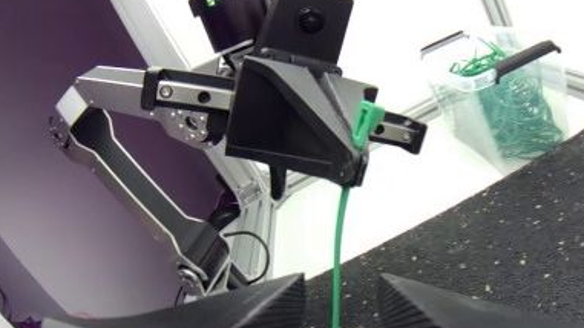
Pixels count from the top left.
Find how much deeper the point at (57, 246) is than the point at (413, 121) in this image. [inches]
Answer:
40.3
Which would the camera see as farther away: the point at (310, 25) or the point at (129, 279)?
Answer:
point at (129, 279)
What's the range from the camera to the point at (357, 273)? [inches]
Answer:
17.9
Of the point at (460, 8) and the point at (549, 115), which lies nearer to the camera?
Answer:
point at (549, 115)
